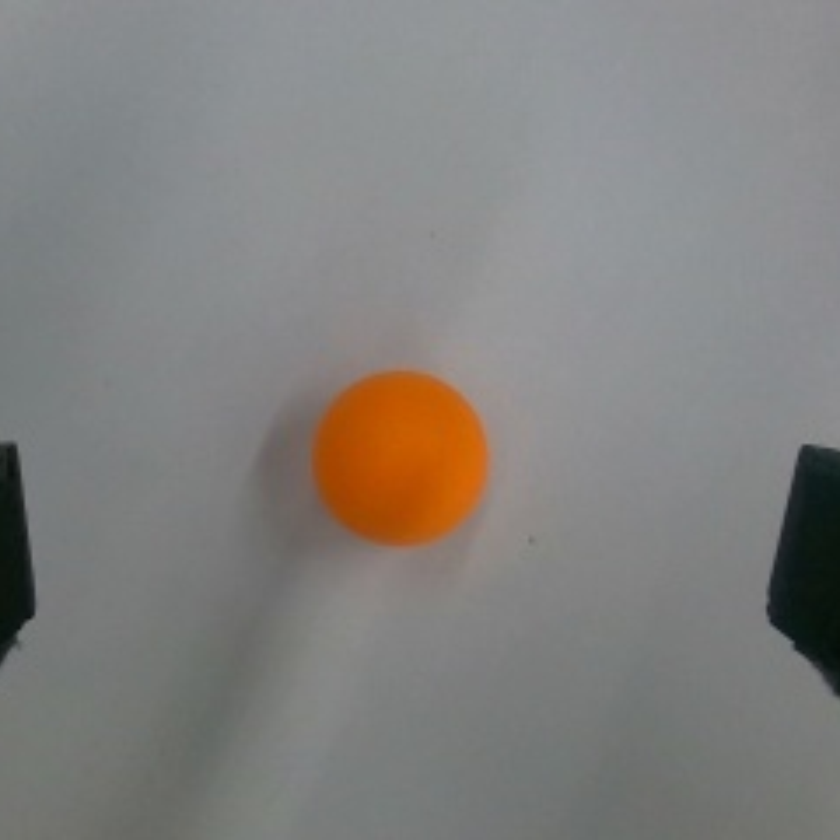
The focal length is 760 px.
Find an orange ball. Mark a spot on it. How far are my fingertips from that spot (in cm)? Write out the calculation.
Where the fingertips would meet: at (397, 470), depth ≈ 11.4 cm
Orange ball: at (400, 442), depth ≈ 16.2 cm
Forward = object depth - fingertip depth = 16.2 - 11.4 = 4.8 cm
Right of the fingertips ≈ 0.5 cm
Down from the fingertips ≈ -0.3 cm
Total distance = √(forward² + right² + down²) = √(4.8² + 0.5² + (-0.3)²) = 4.8 cm
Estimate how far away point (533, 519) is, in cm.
20.0
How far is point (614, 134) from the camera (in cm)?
21.3
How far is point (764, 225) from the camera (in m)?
0.211
